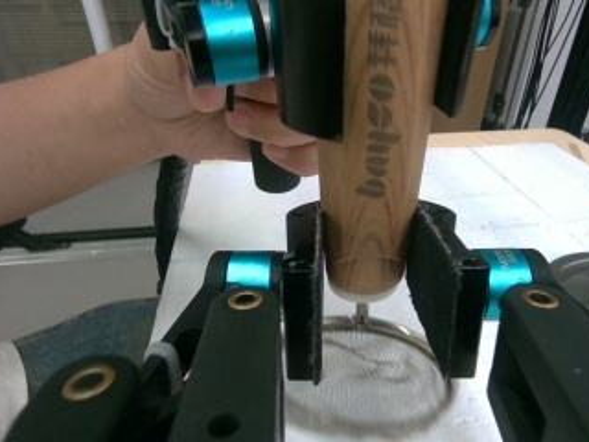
So how far away from us is pixel x=293, y=334 in this picture? Measure in centimeters. Reply in plain English.

From the viewpoint of this photo, pixel x=293, y=334 is 8.0 centimeters away.

I want to know how far pixel x=415, y=105 is from the camera. Measure in centimeters. Reply in plain English.

In camera coordinates, pixel x=415, y=105 has a depth of 7.2 centimeters.

How far does pixel x=277, y=244 lie from the point of view of this shot? Measure in centimeters. Reply in plain English.

The camera sees pixel x=277, y=244 at a depth of 37.0 centimeters.

